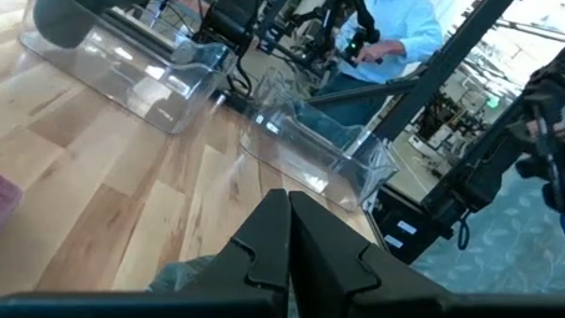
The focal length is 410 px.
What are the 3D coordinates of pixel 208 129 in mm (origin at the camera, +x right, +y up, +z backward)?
(-106, 43, -572)

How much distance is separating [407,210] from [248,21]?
545 mm

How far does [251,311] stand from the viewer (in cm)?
3.5

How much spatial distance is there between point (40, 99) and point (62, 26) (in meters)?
0.117

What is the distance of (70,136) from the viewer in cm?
36.5

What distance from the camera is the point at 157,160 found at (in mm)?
426

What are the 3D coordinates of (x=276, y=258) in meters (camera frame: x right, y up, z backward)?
(-0.001, -0.017, -0.069)

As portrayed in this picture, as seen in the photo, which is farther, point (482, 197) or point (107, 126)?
point (482, 197)

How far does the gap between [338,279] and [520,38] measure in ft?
14.036

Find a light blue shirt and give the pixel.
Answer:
(393, 25)

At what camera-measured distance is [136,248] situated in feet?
1.027

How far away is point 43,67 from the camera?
0.423 metres

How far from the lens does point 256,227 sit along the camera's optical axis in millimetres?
81

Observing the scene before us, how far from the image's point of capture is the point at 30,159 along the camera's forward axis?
12.29 inches

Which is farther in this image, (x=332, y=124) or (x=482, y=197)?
(x=482, y=197)

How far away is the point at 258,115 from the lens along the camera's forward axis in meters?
0.689

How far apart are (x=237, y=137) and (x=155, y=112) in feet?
0.523

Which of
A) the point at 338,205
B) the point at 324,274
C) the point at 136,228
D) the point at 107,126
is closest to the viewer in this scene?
the point at 324,274
